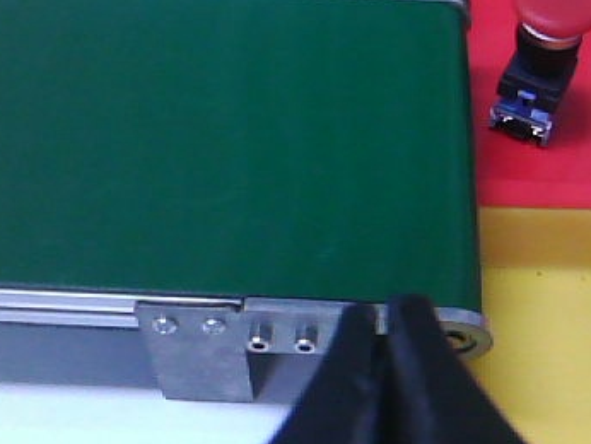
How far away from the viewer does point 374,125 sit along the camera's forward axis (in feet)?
1.028

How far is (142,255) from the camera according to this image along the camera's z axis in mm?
284

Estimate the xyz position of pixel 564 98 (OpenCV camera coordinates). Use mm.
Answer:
(124, -57, 376)

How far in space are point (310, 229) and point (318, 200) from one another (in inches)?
0.49

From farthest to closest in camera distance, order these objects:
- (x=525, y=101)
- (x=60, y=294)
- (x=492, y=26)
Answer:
(x=492, y=26) > (x=525, y=101) > (x=60, y=294)

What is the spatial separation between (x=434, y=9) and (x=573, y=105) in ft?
0.339

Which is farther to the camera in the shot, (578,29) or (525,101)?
(525,101)

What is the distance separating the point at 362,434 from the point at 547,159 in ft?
1.073

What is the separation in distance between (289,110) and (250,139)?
2.0 centimetres

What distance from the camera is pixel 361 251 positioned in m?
0.282

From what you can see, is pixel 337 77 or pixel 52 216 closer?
pixel 52 216

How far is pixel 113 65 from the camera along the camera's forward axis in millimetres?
332

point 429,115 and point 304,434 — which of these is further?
point 429,115

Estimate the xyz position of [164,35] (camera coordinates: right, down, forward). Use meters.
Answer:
(-0.053, -0.076, 0.341)

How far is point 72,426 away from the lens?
1.073ft

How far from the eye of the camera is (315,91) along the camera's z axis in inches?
12.73

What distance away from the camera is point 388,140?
309 mm

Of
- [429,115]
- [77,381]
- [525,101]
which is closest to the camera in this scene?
[429,115]

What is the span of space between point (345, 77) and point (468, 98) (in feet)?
0.164

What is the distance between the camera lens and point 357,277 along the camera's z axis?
0.277 metres

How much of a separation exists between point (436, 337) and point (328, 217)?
0.190 metres

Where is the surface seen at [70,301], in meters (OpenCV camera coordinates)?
(-0.071, 0.024, 0.281)

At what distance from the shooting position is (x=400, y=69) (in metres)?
0.330
